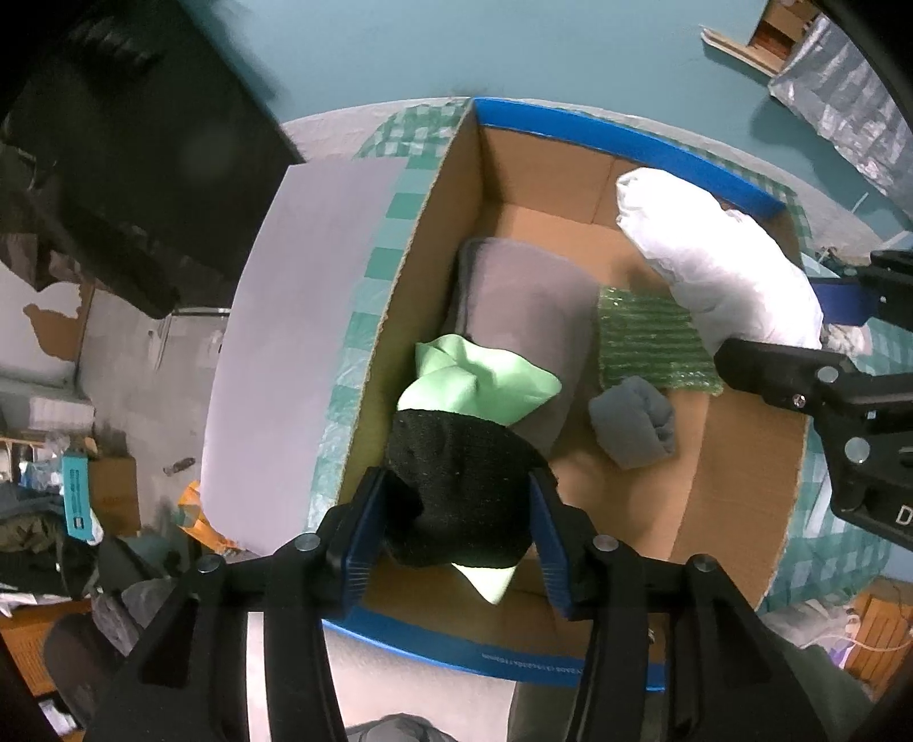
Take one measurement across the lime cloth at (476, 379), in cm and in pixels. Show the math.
Actual size ≈ 7.9 cm
Edge pixels: (416, 370), (558, 392)
Size in the image = √((558 - 416)² + (392 - 370)²) = 144 px
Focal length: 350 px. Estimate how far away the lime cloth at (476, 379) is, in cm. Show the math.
Distance from the camera = focal length · actual size / size in the image = 350 · 7.9 / 144 = 19.2 cm
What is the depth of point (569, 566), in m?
0.070
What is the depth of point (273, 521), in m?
0.252
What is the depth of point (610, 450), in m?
0.208
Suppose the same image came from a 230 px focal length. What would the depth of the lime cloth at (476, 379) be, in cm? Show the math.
Distance from the camera = focal length · actual size / size in the image = 230 · 7.9 / 144 = 12.6 cm
